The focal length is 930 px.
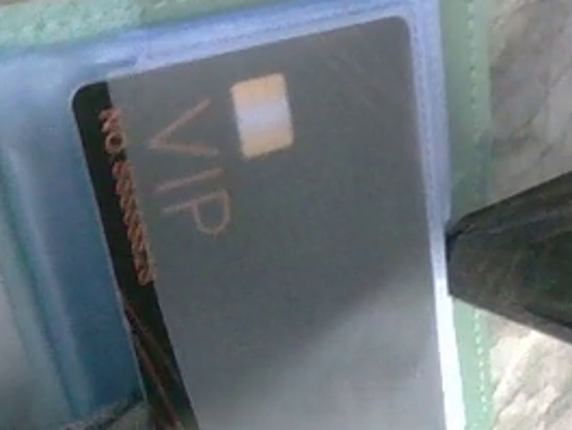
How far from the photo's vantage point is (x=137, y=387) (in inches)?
5.91

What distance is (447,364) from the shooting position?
0.595 ft

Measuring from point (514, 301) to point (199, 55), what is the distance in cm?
6.9

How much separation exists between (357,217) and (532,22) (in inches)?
2.11

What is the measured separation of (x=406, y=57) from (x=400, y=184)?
0.021 meters

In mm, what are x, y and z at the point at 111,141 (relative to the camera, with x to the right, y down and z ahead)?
(-23, -10, 135)

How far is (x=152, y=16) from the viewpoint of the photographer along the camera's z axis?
5.59 inches

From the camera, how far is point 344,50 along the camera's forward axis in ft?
0.492

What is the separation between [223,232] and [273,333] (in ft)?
0.067

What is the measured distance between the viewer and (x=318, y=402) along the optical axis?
6.48 inches

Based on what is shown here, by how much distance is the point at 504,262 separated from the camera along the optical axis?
0.159 meters

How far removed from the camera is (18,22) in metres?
0.134

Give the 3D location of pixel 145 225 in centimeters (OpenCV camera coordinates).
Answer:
(-2.0, 0.2, 14.1)

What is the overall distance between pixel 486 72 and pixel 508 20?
0.40 inches

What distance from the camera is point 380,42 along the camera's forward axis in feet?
0.503

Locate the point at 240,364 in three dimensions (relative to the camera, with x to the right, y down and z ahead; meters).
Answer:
(-0.007, 0.025, 0.154)

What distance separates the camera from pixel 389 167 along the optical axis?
6.29 inches
